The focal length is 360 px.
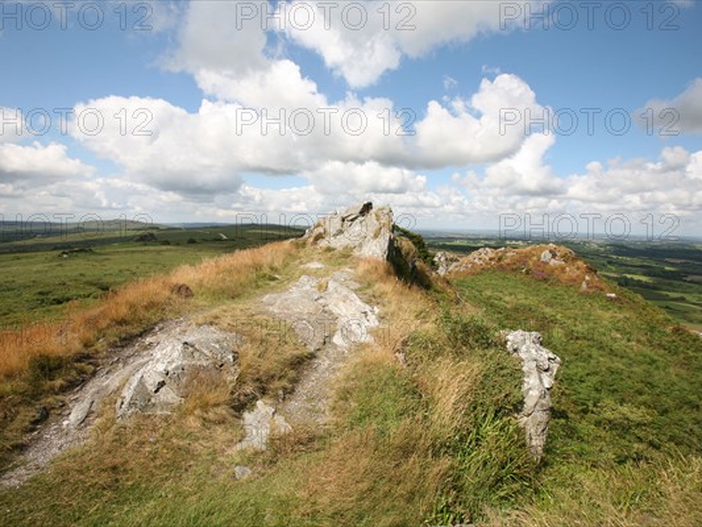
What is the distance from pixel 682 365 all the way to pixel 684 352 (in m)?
2.85

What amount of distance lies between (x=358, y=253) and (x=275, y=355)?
1164 cm

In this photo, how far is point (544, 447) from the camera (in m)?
9.90

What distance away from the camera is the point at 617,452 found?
11.9 m

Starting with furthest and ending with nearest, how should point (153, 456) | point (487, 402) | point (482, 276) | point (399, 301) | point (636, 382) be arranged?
point (482, 276) → point (636, 382) → point (399, 301) → point (487, 402) → point (153, 456)

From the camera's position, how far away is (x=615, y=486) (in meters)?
6.91

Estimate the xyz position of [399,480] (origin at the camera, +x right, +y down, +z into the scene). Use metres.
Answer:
(0.91, 4.02, 6.66)

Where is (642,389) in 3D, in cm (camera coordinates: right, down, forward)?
(1490, 646, 1791)

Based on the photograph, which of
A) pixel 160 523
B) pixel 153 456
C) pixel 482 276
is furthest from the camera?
pixel 482 276

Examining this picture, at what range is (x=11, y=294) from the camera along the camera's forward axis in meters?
67.0

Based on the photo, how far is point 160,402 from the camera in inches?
335

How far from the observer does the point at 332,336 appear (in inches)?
498

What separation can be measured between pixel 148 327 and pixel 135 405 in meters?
4.66

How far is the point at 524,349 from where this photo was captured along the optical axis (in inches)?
481

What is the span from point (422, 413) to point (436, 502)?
1.81 meters

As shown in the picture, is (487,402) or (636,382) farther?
(636,382)

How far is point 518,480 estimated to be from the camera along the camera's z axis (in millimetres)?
7960

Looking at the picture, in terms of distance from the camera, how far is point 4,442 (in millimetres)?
7238

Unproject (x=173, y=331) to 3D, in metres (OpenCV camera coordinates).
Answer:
(-5.82, 2.24, 12.12)

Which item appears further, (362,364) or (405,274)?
(405,274)

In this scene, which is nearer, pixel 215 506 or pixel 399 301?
pixel 215 506

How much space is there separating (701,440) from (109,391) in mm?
21484

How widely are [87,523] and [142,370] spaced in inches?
143
